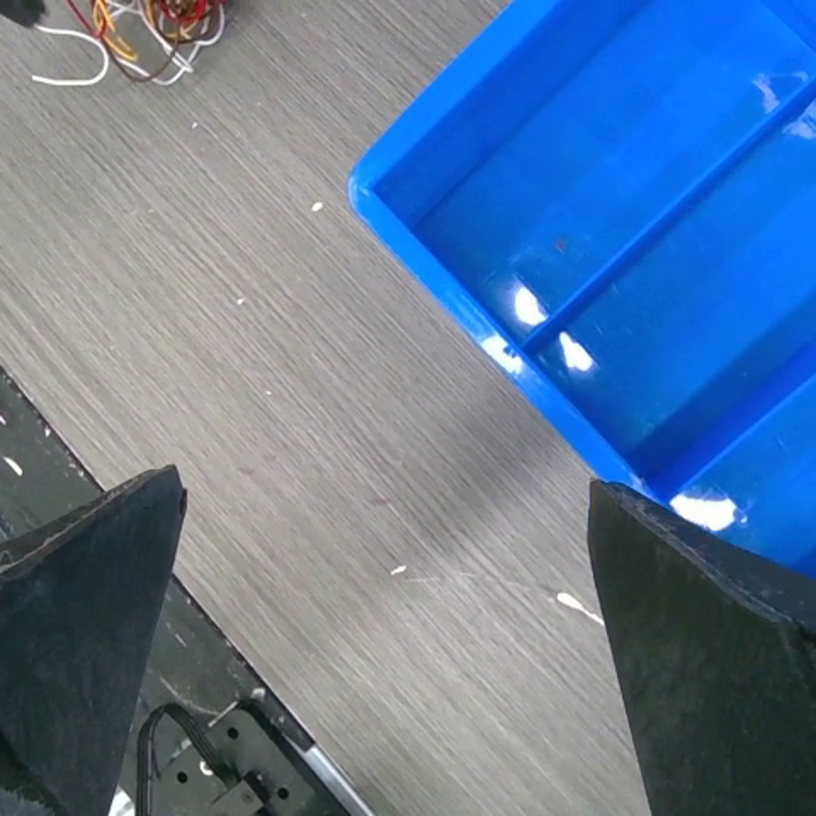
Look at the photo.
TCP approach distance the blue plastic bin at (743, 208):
20 centimeters
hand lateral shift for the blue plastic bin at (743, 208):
16 centimeters to the right
